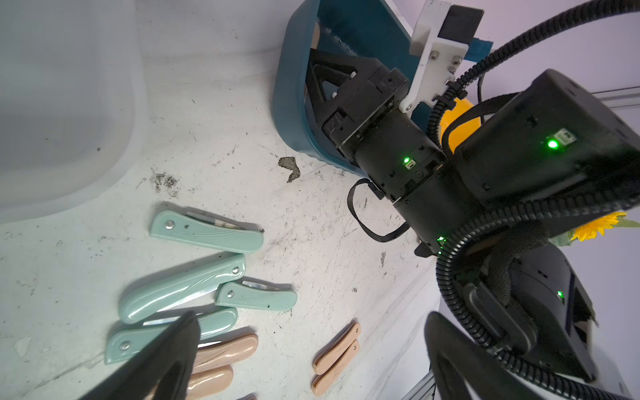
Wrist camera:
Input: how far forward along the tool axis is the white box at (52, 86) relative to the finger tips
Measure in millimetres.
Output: 87
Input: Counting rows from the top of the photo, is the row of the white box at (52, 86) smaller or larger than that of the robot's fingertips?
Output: smaller
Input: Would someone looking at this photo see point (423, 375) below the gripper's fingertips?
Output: yes
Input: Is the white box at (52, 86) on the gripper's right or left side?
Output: left
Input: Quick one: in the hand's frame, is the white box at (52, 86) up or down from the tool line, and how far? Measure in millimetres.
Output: up: 83
